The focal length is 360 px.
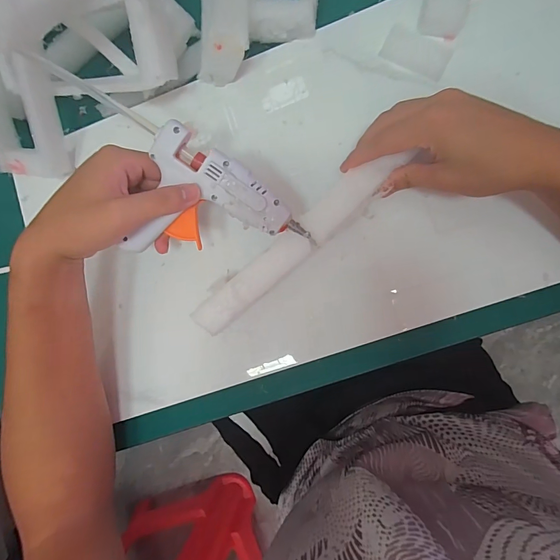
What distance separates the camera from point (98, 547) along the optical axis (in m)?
0.30

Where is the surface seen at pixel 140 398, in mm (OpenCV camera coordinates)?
(-136, 111, 360)

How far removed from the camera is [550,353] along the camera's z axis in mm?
990

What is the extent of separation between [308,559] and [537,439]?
290mm

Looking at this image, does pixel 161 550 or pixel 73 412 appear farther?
pixel 161 550

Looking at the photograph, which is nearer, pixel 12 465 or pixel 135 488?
pixel 12 465

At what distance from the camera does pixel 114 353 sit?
0.37 m

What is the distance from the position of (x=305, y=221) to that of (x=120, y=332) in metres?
0.22

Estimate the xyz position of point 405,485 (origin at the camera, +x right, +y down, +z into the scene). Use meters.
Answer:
(0.110, 0.177, 0.332)

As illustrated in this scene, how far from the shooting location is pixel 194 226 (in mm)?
295

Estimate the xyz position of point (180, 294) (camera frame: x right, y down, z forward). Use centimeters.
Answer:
(-9.8, 1.2, 35.8)

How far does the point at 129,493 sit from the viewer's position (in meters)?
1.16

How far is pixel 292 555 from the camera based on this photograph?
312mm

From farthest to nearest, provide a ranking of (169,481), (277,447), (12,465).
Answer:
1. (169,481)
2. (277,447)
3. (12,465)

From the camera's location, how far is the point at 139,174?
10.74 inches

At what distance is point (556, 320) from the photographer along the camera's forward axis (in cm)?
101.4

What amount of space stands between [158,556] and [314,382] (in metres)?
1.22

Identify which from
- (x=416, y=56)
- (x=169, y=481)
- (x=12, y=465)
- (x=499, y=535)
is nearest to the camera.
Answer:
(x=499, y=535)

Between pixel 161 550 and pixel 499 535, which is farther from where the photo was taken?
pixel 161 550

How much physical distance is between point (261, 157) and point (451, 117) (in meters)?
0.17

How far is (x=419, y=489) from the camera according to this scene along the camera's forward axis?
1.052ft

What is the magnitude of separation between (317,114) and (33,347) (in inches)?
12.21

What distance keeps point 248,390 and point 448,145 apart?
27.0cm
